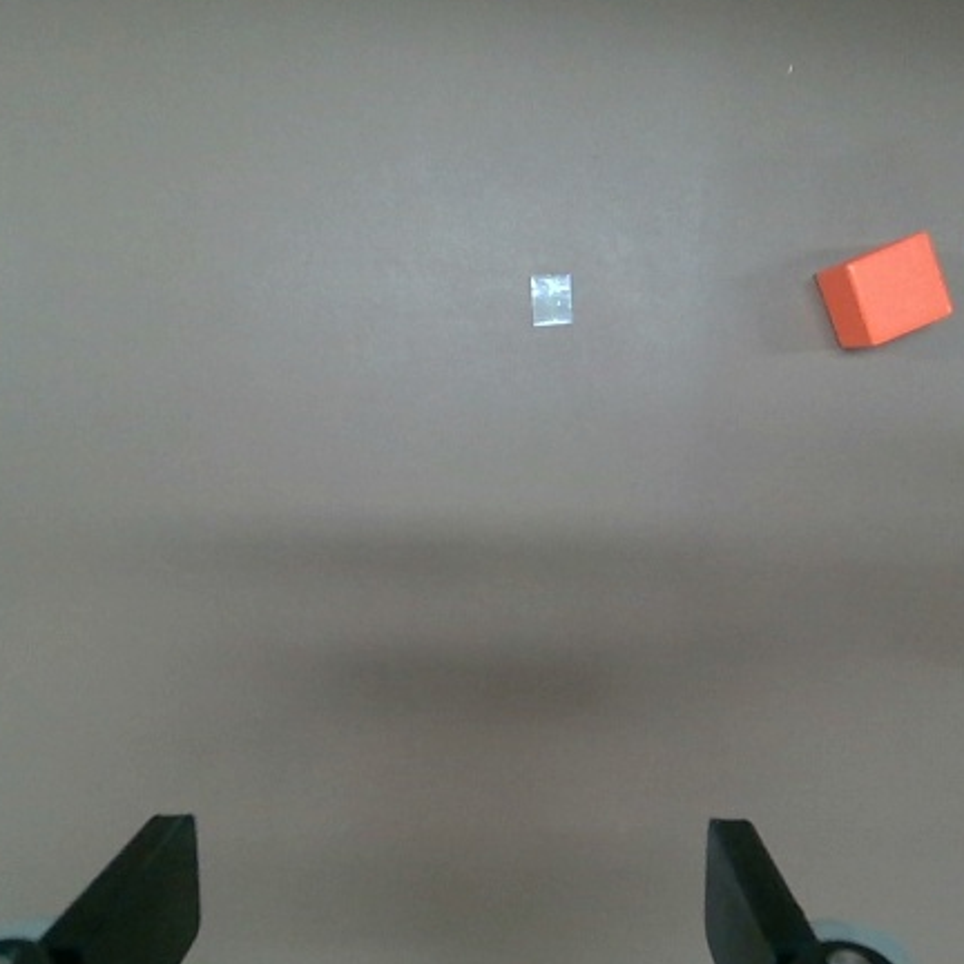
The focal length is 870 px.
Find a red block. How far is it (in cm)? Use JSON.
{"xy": [887, 291], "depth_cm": 48.5}
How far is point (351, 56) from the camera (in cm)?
49.8
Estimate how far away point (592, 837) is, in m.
0.574
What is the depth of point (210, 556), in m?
0.543
